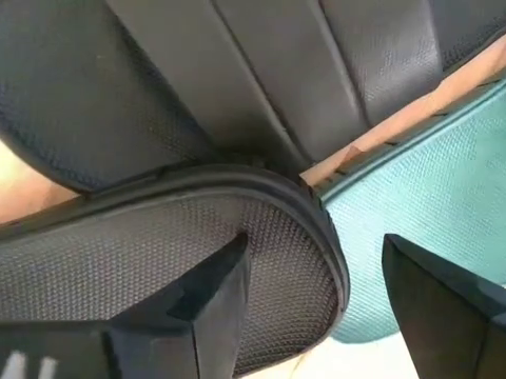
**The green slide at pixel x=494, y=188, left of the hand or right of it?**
Right

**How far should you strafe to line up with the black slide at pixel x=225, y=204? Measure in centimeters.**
3.1 cm to the left

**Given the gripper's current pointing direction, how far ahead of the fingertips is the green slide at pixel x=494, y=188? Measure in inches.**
~2.5 in

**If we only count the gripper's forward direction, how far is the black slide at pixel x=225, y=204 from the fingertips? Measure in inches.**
~0.3 in

